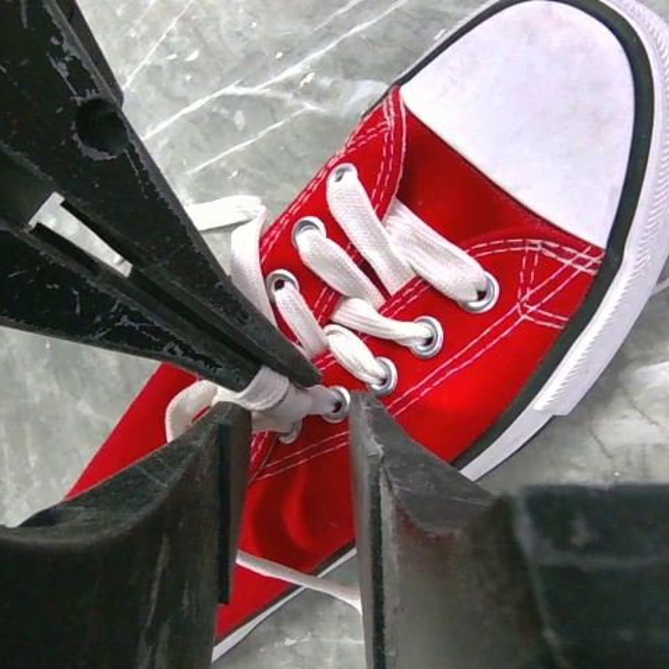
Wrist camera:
Q1. In an unaltered print of this photo, which half, left or right, should you tell a friend to check for the shoe?
(A) left
(B) right
A1. (B) right

Q2. If the camera panned right, would the shoe's distance from the centre of the view grow?
(A) no
(B) yes
A2. (A) no

Q3. Say someone nudges the white toe cap @ [523, 96] straight away from the middle of the picture. Would it slide right or left?
(A) right
(B) left
A3. (A) right

